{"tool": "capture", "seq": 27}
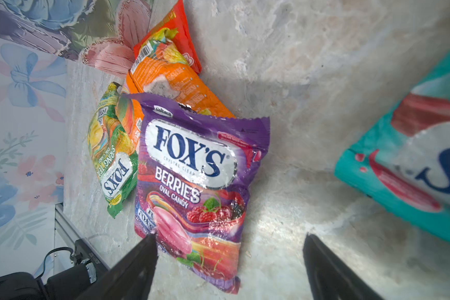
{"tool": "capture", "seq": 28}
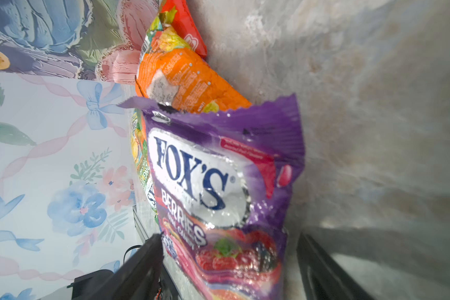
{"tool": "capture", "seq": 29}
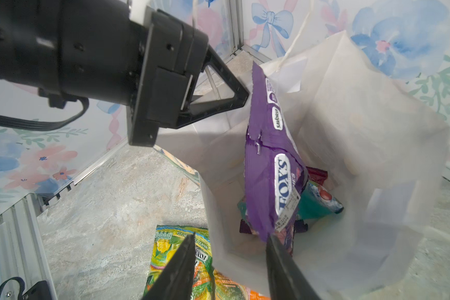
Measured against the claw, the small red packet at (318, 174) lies right.
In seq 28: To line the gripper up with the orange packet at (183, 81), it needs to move 32 mm to the left.
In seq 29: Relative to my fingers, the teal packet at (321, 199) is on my right.
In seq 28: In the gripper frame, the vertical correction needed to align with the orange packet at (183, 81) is 70 mm up.
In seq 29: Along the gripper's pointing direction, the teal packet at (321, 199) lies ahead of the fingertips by 105 mm.
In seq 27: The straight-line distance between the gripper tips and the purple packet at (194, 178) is 56 mm.
